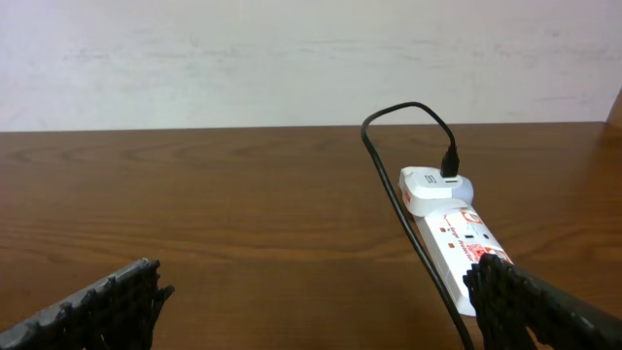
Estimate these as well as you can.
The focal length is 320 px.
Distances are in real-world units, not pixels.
straight-line distance the spot at (372, 143) to the spot at (77, 211): 0.444 metres
the spot at (423, 237) z distance from camera: 0.338 metres
real distance the spot at (212, 313) to the spot at (374, 290): 0.146 metres
the spot at (372, 143) camera distance: 0.538 metres
farther from camera (the spot at (608, 109) vs the spot at (212, 313)): the spot at (608, 109)
the spot at (423, 237) distance from the spot at (608, 109): 0.568 metres
the spot at (374, 290) camera depth: 0.287 metres
